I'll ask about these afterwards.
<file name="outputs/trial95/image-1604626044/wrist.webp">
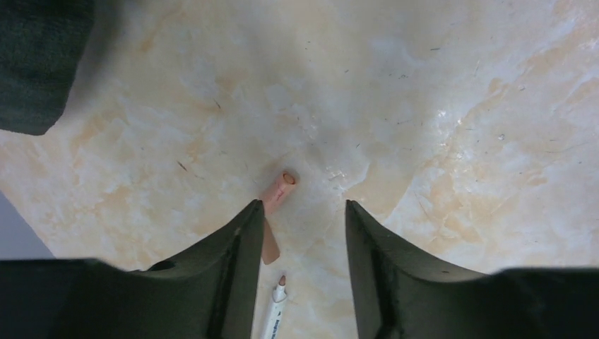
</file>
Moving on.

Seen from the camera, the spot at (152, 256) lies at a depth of 259 millimetres.
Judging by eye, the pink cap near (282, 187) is 187 millimetres from the camera.
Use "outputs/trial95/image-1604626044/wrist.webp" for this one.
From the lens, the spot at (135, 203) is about 242 millimetres away.
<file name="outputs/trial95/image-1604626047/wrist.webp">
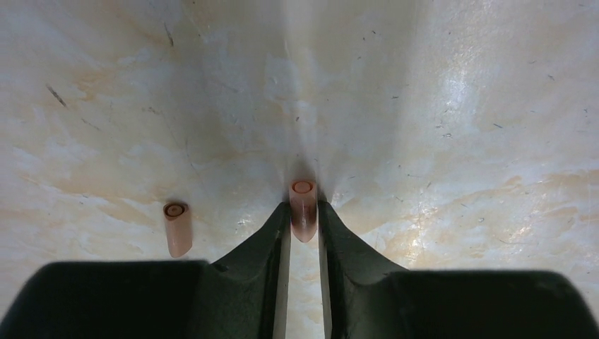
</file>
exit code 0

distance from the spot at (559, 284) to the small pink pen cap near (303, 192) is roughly 105 millimetres
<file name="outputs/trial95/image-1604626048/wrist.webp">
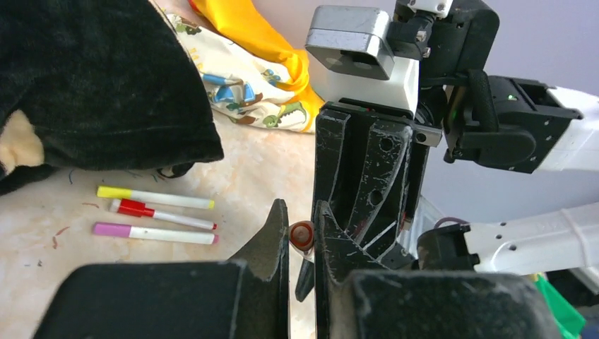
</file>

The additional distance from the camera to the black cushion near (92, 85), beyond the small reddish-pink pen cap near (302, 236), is 88 millimetres.
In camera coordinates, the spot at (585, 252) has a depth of 318 millimetres.
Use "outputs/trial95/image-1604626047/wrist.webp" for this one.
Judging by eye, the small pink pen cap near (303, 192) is 134 millimetres from the camera.
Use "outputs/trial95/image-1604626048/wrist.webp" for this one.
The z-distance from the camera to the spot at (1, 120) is 184 millimetres.
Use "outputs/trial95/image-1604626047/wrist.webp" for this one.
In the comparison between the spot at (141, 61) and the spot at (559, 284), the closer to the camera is the spot at (559, 284).
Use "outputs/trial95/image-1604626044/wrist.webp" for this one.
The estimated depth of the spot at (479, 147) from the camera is 153 millimetres.
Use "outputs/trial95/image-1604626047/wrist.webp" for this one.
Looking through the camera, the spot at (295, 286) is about 195 millimetres away.
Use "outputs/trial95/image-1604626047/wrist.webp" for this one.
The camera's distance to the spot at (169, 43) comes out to 104 millimetres.
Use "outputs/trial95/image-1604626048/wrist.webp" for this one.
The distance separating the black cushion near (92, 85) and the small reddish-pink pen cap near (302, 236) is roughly 193 millimetres.
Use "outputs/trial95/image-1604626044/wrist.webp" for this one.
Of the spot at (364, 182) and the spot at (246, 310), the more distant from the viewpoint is the spot at (364, 182).
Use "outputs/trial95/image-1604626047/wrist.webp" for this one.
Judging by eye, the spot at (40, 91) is 117 millimetres from the camera.
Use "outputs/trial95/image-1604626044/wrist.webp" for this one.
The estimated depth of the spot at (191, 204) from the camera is 224 millimetres.
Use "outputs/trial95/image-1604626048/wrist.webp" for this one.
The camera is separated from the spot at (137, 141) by 263 millimetres.
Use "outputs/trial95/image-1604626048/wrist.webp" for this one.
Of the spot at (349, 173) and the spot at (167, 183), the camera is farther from the spot at (167, 183).
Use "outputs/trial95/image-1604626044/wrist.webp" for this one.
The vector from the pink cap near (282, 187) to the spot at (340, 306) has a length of 99 millimetres.
